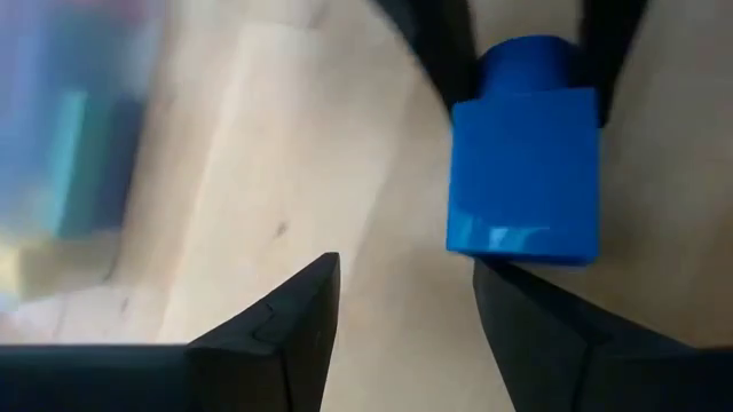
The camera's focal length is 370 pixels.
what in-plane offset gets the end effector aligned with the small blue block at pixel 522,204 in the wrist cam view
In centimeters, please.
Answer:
right: 2.5 centimetres, up: 2.8 centimetres
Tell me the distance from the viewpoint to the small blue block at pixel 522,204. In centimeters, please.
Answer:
8.3 centimetres
